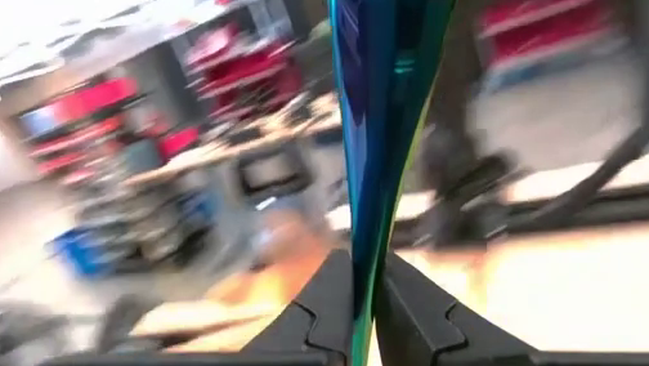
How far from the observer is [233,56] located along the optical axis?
395.4 centimetres

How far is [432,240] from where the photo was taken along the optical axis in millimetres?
642

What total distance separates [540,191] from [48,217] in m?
4.708

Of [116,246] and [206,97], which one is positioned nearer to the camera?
[116,246]

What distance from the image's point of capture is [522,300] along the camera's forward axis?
0.483m

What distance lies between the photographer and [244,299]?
62.1cm

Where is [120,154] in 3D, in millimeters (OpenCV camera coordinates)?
(-1355, -191, 2765)

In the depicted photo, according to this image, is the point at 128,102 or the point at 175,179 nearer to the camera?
the point at 128,102

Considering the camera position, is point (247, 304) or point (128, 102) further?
point (128, 102)

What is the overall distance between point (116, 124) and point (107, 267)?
1.233 meters

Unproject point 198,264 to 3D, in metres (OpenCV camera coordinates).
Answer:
(-0.917, 0.598, 3.019)

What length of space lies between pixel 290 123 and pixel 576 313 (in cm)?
203.5

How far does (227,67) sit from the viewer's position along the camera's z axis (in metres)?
3.966

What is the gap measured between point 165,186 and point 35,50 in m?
1.872

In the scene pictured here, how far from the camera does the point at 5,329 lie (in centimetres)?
215.3

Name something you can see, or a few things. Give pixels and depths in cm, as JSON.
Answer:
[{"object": "blue-handled purple spoon", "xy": [376, 144], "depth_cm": 7.1}]

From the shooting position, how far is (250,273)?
70.0cm

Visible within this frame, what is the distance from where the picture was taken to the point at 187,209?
344.4 cm
